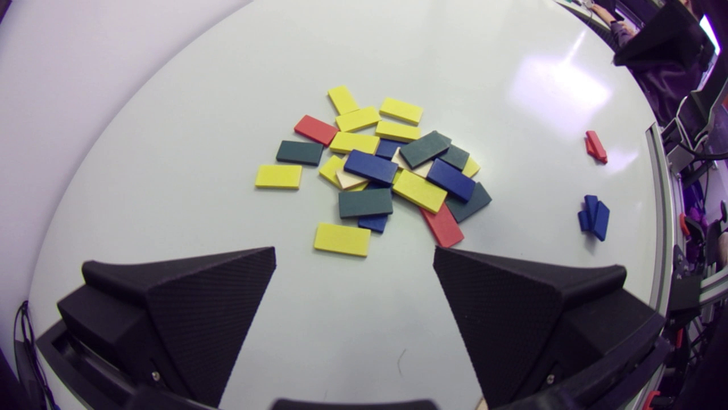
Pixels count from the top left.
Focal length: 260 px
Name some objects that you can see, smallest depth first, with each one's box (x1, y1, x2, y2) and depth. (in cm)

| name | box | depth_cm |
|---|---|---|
| red rectangular block | [420, 203, 464, 248] | 19.7 |
| yellow rectangular block | [314, 223, 371, 257] | 19.8 |
| dark green rectangular block | [339, 188, 393, 219] | 20.4 |
| yellow rectangular block | [392, 170, 447, 214] | 20.8 |
| blue rectangular block | [427, 158, 475, 202] | 20.9 |
| blue rectangular block | [344, 150, 398, 187] | 21.1 |
| yellow rectangular block | [462, 155, 481, 178] | 22.0 |
| yellow rectangular block | [318, 155, 345, 189] | 22.5 |
| yellow rectangular block | [255, 165, 303, 190] | 22.5 |
| blue rectangular block | [375, 138, 407, 160] | 23.2 |
| yellow rectangular block | [329, 132, 379, 154] | 23.3 |
| dark green rectangular block | [276, 141, 323, 166] | 23.6 |
| yellow rectangular block | [375, 121, 421, 143] | 23.9 |
| red rectangular block | [294, 115, 339, 147] | 24.4 |
| yellow rectangular block | [336, 106, 381, 132] | 24.8 |
| yellow rectangular block | [380, 97, 423, 125] | 25.2 |
| yellow rectangular block | [328, 85, 359, 115] | 26.4 |

